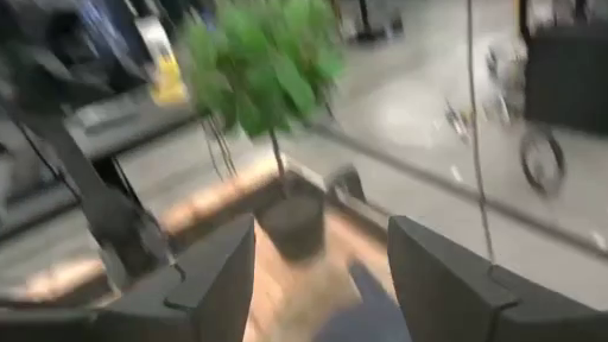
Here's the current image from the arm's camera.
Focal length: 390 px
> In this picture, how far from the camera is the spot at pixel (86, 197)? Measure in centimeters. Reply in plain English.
The distance from the camera to the spot at pixel (86, 197) is 64.6 cm.
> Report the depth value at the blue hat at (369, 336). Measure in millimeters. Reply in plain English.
The blue hat at (369, 336) sits 406 mm from the camera.
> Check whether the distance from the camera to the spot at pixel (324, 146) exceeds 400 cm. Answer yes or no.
No
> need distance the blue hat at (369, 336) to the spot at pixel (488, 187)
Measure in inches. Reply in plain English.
The estimated distance from the spot at pixel (488, 187) to the blue hat at (369, 336) is 74.3 in.
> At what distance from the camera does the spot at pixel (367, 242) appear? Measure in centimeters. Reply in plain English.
From where the picture was taken, the spot at pixel (367, 242) is about 66.7 cm away.
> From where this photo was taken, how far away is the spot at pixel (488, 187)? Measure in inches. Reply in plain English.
Looking through the camera, the spot at pixel (488, 187) is about 81.1 in away.
